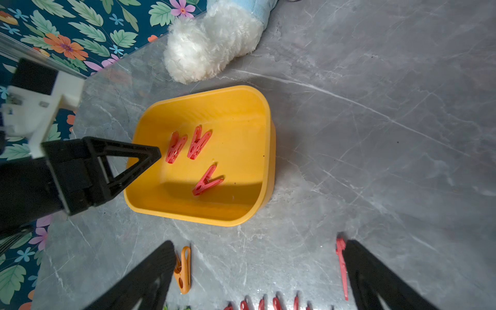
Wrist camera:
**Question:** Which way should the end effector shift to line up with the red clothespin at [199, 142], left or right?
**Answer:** Left.

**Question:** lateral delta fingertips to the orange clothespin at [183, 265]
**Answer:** Left: 10.8cm.

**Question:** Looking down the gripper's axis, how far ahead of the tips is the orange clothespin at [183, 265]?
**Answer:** 10.0cm.

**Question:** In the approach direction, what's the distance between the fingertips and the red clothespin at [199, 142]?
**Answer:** 21.9cm.

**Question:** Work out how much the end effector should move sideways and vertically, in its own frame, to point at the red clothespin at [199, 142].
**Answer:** Left: 9.9cm, down: 3.6cm.

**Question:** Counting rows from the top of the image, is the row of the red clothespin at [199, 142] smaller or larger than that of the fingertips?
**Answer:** Smaller.

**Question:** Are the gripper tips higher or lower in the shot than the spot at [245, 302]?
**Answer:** Higher.

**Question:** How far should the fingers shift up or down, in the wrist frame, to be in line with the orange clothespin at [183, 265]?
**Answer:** Down: 17.4cm.

